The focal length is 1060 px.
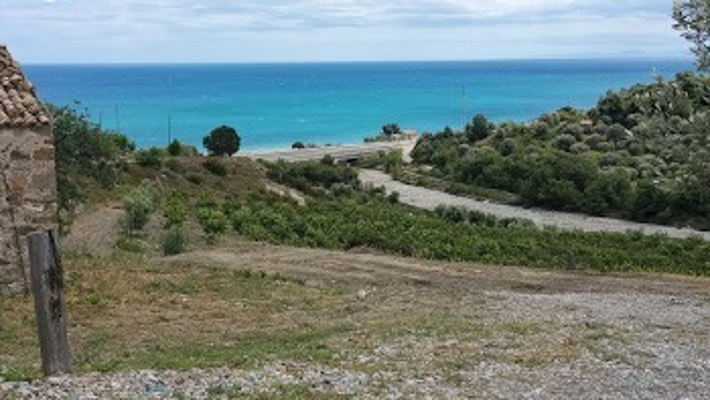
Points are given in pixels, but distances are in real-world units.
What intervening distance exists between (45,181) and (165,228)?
10.6 m

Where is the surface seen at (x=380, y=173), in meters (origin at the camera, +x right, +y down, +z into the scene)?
(1.48, -1.55, 62.16)

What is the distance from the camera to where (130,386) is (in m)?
10.1

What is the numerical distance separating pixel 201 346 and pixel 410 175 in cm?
4583

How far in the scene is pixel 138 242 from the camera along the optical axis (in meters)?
27.2

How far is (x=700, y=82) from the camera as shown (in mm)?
7660

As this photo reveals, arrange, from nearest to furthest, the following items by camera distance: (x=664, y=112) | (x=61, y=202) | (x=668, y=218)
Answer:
(x=664, y=112), (x=61, y=202), (x=668, y=218)

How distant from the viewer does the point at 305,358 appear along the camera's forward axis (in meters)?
12.0

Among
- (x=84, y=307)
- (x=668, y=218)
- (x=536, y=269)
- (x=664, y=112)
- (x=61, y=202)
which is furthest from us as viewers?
(x=668, y=218)

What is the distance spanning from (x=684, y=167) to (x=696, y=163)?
109mm

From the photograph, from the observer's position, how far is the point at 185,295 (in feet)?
62.3

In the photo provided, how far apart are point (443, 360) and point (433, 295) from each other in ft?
25.1

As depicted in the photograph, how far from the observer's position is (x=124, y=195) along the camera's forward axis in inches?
1364

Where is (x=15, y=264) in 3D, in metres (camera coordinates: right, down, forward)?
(-6.08, 1.16, 18.84)

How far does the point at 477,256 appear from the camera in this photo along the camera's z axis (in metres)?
28.8

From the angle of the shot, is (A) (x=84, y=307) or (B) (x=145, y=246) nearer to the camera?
(A) (x=84, y=307)

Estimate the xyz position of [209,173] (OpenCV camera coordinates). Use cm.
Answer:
(-596, -108, 4335)

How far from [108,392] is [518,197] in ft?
139

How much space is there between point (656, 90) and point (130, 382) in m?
5.60

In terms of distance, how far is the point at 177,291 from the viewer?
19.3m

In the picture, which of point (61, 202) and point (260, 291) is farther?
point (61, 202)

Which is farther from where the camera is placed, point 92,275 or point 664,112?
point 92,275

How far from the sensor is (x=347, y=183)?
170ft
